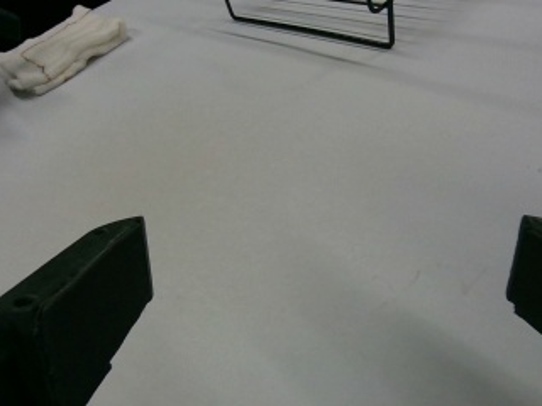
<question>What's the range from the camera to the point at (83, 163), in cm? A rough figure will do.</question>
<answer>28 centimeters</answer>
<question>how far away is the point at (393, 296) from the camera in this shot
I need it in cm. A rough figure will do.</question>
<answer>15 centimeters</answer>
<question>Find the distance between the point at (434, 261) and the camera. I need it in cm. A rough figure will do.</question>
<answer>15 centimeters</answer>
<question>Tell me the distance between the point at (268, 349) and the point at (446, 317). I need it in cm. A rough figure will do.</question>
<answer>7 centimeters</answer>
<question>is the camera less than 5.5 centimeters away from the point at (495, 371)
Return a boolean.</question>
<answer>false</answer>
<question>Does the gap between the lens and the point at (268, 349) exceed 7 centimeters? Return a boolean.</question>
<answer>true</answer>
